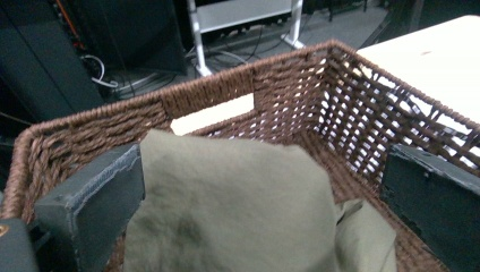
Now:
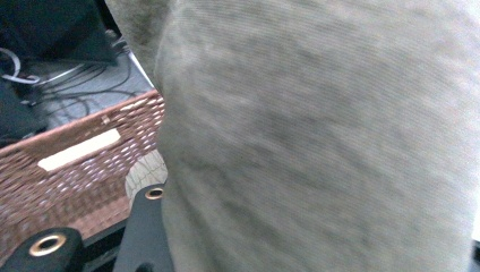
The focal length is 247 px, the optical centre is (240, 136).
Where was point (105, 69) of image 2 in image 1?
[174, 79]
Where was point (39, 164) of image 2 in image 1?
[170, 125]
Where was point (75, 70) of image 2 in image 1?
[147, 79]
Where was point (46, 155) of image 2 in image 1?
[180, 115]
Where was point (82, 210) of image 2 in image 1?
hidden
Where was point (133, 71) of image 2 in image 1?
hidden
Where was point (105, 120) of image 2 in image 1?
[252, 78]
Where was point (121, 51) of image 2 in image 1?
[190, 63]
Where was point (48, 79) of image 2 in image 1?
[124, 86]
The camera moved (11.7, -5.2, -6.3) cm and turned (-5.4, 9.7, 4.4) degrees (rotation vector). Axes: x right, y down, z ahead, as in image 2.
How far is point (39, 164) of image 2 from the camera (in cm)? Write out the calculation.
In image 1: (170, 125)
Lens distortion: small
Corrected for the turn = (170, 125) rotated by (5.4, -9.7, -4.4) degrees = (120, 107)
Disparity in x = 120 - 39 = 81 px
Pixels from centre = 120 - 240 = -120 px
Depth = (focal length * move right - pixels from centre * move ahead) / disparity = (247 * 11.7 - (-120) * (-6.3)) / 81 = (2889.9 - 756) / 81 = 2133.9 / 81 = 26.3 cm
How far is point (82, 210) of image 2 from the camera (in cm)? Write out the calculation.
In image 1: hidden, so can't triangulate
Depth by eye: about 30.9 cm
